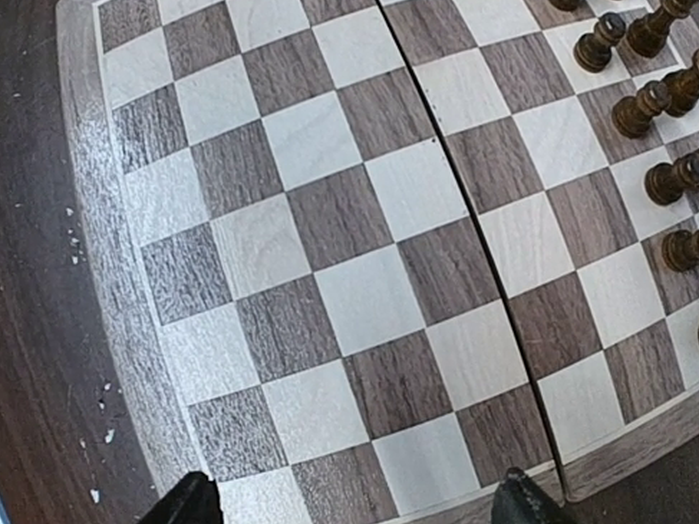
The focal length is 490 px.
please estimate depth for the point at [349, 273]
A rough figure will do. 17 cm
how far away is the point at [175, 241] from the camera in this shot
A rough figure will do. 17 cm
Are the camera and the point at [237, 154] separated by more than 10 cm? Yes
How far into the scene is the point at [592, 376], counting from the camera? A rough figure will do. 16 cm
